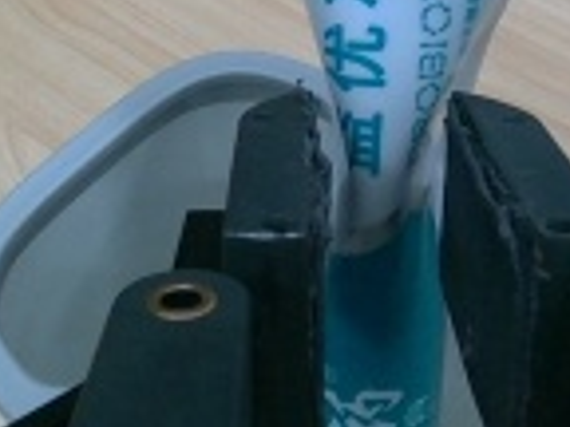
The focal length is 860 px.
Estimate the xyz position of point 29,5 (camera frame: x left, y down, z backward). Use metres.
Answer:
(0.097, -0.080, -0.325)

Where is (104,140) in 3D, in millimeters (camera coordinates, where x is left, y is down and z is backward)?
(31, -13, -148)

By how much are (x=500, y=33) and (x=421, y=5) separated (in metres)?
0.245

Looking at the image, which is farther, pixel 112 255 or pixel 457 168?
pixel 112 255

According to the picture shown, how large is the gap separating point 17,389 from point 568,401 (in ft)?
0.218

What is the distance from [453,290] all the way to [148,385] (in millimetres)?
43

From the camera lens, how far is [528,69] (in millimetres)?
304

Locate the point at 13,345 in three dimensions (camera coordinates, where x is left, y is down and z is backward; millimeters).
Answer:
(44, 21, -143)

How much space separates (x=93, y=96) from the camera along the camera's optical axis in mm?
299

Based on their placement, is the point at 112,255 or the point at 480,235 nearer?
the point at 480,235

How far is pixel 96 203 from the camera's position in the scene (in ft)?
0.515

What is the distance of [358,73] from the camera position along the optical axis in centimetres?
8.7

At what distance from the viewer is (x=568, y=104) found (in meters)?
0.294

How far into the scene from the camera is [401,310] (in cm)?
9.9

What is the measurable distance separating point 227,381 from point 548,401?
0.105ft

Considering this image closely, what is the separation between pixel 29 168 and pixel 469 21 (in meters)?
0.224

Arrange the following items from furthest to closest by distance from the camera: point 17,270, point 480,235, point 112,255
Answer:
point 112,255 → point 17,270 → point 480,235

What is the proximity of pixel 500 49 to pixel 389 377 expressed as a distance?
0.232 m

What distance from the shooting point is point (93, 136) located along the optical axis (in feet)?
0.488

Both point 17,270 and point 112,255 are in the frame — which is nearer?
point 17,270

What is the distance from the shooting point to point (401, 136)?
9.0 centimetres

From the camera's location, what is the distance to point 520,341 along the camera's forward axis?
0.252 ft

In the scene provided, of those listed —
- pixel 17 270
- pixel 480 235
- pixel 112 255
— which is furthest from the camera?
pixel 112 255
